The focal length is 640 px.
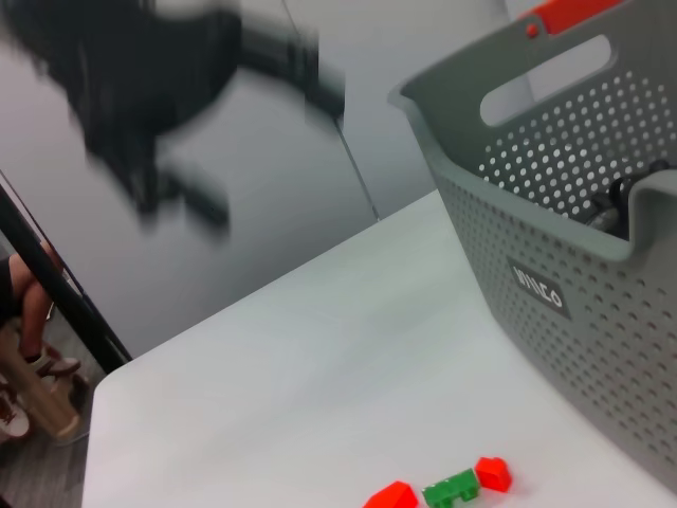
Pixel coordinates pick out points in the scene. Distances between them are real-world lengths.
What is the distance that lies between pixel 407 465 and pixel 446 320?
0.14m

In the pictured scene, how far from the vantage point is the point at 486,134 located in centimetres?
47.2

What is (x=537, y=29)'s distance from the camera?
0.47m

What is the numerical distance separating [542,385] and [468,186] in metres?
0.15

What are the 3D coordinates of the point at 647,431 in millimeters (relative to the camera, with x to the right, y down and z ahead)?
(139, 80, 298)

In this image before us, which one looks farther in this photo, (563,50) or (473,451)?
(563,50)

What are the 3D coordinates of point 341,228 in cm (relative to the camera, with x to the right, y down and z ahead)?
(-0.5, -3.9, 83.5)

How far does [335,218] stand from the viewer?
82.8 cm

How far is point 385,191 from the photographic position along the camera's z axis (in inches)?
32.56

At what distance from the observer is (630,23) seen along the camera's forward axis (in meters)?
0.47

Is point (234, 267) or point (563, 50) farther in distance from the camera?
point (234, 267)

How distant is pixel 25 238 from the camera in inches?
39.52

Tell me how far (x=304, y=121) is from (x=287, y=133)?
26 mm

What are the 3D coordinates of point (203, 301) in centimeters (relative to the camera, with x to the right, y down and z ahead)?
(-18.5, 5.7, 84.0)

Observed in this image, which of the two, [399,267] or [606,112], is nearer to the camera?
[606,112]

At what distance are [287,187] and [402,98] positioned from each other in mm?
420

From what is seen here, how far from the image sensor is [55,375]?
220.7 cm

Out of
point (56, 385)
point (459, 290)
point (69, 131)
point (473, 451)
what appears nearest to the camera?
point (473, 451)

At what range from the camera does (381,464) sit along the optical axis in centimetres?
41.0

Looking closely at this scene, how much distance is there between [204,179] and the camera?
0.78 metres

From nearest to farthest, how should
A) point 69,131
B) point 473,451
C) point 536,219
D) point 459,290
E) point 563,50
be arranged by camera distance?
1. point 536,219
2. point 473,451
3. point 563,50
4. point 459,290
5. point 69,131

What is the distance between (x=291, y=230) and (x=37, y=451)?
1.75 metres

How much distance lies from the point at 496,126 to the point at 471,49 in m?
0.06
